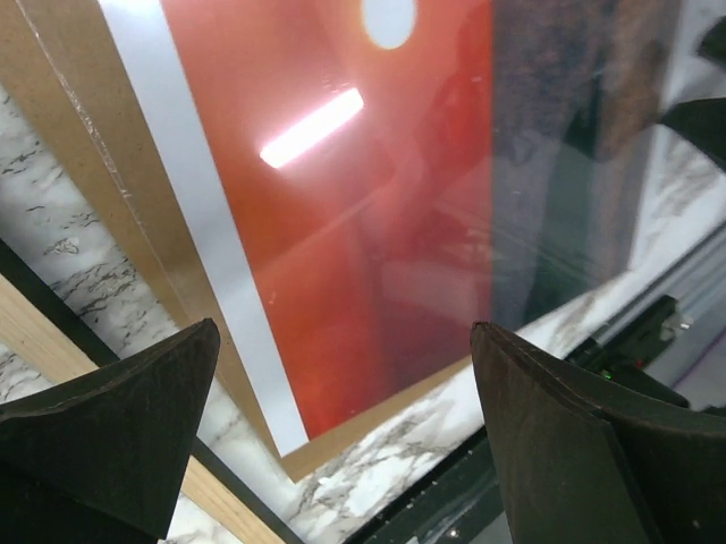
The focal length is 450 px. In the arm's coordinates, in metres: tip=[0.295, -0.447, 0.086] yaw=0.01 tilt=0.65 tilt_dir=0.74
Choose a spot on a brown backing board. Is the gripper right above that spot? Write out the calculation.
Brown backing board: pixel (61, 68)
Where the gripper would land: (286, 269)
Offset right in the image: about -0.063 m
Offset up in the image: about 0.081 m
Image right, in the arm's axes = (cos(yaw), sin(yaw)) = (cos(0.01), sin(0.01)) = (1.000, 0.010)
Image up, in the arm's axes = (-sin(yaw), cos(yaw)) = (-0.010, 1.000)
Move = offset right * image right + offset up * image up = -0.063 * (1.000, 0.010) + 0.081 * (-0.010, 1.000) = (-0.064, 0.080) m
New position = tip + move = (0.295, -0.447) + (-0.064, 0.080) = (0.231, -0.367) m
Distance to move = sqrt((-0.064)^2 + 0.080^2) = 0.102 m
Lined up (within 0.02 m)? 0.102 >= 0.02, so no
